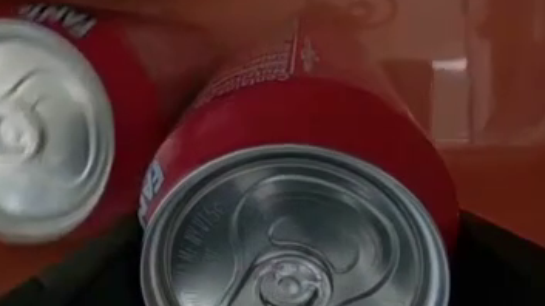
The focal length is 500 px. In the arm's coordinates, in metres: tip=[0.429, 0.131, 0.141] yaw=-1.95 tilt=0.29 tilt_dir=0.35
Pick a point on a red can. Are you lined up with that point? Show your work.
Red can: pixel (297, 263)
Going straight down, the gripper lands at: (284, 237)
Offset right in the picture ≈ 0.005 m
Offset up in the picture ≈ 0.004 m
Picture right, in the arm's axes = (cos(yaw), sin(yaw)) = (cos(-1.95), sin(-1.95)) = (-0.370, -0.929)
Picture up, in the arm's axes = (-sin(yaw), cos(yaw)) = (0.929, -0.370)
Move = offset right * picture right + offset up * picture up = 0.005 * (-0.370, -0.929) + 0.004 * (0.929, -0.370) = (0.002, -0.006) m
Goal = tip + move = (0.429, 0.131) + (0.002, -0.006) = (0.431, 0.125) m
Length of the move = sqrt(0.002^2 + (-0.006)^2) = 0.006 m
Lined up (within 0.02 m)? 0.006 < 0.02, so yes
